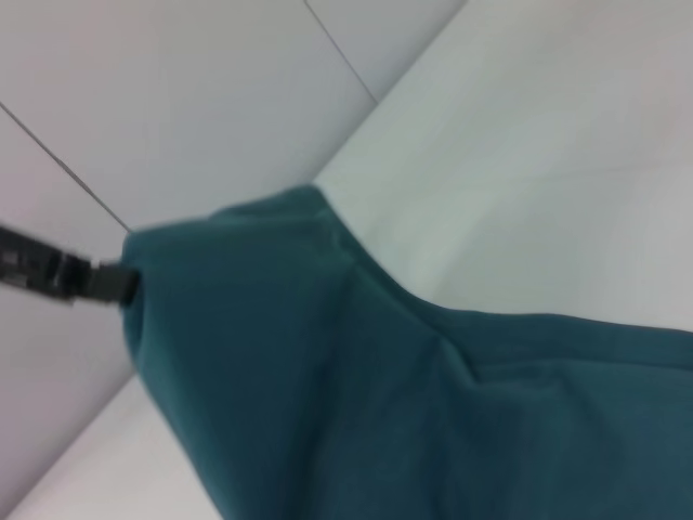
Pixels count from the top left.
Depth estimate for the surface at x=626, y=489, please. 28.1 centimetres
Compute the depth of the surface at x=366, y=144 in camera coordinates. 85.2 centimetres
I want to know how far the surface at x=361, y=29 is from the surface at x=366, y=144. 21.2 centimetres
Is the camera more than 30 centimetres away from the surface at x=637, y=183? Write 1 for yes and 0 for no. 1
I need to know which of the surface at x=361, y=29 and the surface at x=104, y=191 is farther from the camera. the surface at x=361, y=29
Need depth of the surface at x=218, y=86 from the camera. 85.1 centimetres
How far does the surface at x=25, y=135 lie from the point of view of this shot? 74.0 centimetres
